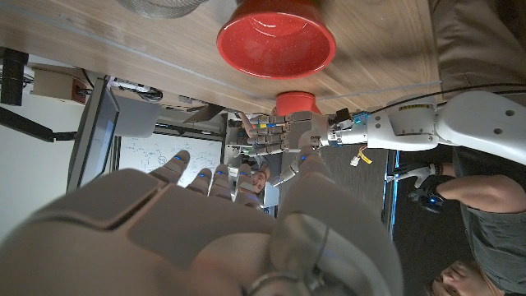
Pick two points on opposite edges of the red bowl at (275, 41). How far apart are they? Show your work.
Actual size ~ 14.5 cm
Edges: (217, 39), (334, 39)
Size in pixels = 334 - 217 = 117 px
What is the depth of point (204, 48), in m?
0.368
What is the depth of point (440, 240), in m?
1.423
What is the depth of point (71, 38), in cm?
37.4
